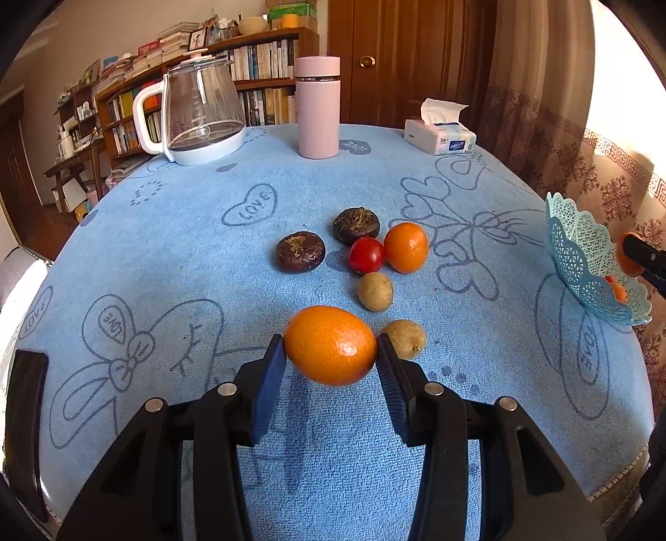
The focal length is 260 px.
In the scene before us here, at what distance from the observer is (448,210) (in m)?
0.270

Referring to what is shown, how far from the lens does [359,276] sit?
20.1 cm

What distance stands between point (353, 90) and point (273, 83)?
15.89 inches

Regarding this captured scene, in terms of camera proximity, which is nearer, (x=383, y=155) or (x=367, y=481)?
(x=367, y=481)

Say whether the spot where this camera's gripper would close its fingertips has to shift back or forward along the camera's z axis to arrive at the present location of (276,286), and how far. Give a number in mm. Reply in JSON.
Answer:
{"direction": "forward", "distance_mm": 61}

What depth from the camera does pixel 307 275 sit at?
0.655ft

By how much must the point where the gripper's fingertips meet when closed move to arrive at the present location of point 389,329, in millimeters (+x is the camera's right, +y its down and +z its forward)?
(35, -2, 16)

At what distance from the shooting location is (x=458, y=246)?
0.229 metres

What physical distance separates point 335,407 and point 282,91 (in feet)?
4.073

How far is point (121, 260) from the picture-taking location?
200 millimetres

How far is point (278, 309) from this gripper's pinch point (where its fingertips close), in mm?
60

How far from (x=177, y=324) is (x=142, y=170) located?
0.363 m

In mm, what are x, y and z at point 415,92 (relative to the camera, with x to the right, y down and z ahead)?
(422, -903, 984)

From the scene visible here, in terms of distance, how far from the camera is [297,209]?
0.261 metres

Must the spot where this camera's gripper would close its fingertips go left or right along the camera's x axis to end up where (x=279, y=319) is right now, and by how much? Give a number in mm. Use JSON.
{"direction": "left", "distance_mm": 34}

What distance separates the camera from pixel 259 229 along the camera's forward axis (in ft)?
0.779

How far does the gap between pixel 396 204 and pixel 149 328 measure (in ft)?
0.885

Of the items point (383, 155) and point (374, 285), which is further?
point (383, 155)

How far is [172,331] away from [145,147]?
37.5 centimetres

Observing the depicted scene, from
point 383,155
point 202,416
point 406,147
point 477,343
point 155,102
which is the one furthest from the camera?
point 155,102

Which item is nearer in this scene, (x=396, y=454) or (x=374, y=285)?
(x=396, y=454)

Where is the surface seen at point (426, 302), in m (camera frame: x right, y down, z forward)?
(0.073, 0.021, 0.184)

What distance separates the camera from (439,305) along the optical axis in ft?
0.596

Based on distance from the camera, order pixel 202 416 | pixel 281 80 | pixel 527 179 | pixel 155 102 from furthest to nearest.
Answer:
1. pixel 155 102
2. pixel 281 80
3. pixel 527 179
4. pixel 202 416

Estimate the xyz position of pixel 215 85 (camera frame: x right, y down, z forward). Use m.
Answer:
(-0.189, -0.312, 0.305)

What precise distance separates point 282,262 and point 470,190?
287 mm

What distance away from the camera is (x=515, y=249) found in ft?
0.759
